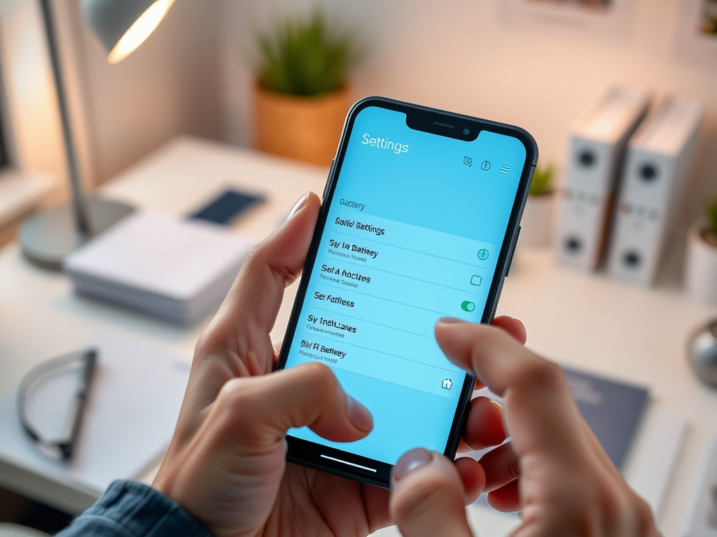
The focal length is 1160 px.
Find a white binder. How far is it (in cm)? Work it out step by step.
Pixel: (652, 188)
Edges: (627, 278), (680, 99)
Apparent size = √((680 − 627)² + (278 − 99)²) = 187 px
Actual size ≈ 26.2 cm
Depth = focal length × actual size ÷ apparent size = 1160 × 26.2 ÷ 187 = 162.5 cm
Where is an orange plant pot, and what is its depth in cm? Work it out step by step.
Pixel: (299, 124)
Edges: (254, 120), (341, 127)
Apparent size = √((341 − 254)² + (127 − 120)²) = 87 px
Actual size ≈ 14.6 cm
Depth = focal length × actual size ÷ apparent size = 1160 × 14.6 ÷ 87 = 194.7 cm
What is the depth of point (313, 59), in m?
1.880
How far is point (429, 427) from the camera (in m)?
1.128
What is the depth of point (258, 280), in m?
1.124
